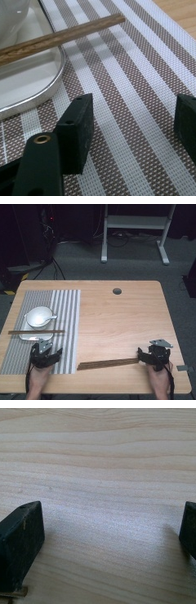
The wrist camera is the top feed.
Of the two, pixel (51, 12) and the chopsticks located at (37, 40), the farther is pixel (51, 12).
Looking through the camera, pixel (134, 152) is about 102 millimetres away.
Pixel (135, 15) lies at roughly 173 millimetres from the camera.
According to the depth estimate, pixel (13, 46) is 128 millimetres from the camera.
